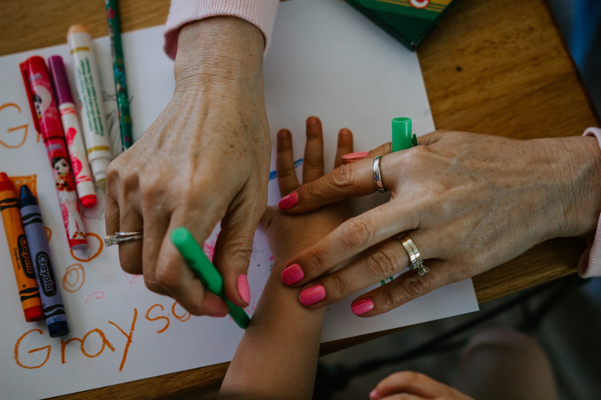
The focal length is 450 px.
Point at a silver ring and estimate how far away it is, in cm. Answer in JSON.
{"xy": [413, 255], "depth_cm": 24.8}
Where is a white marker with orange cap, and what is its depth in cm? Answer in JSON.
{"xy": [90, 102], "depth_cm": 30.9}
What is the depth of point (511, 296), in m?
0.276
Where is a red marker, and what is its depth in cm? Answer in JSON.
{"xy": [54, 146], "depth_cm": 30.3}
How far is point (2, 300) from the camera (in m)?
0.286
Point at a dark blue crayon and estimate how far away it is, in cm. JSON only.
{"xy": [43, 264], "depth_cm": 28.4}
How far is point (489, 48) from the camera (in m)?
0.316
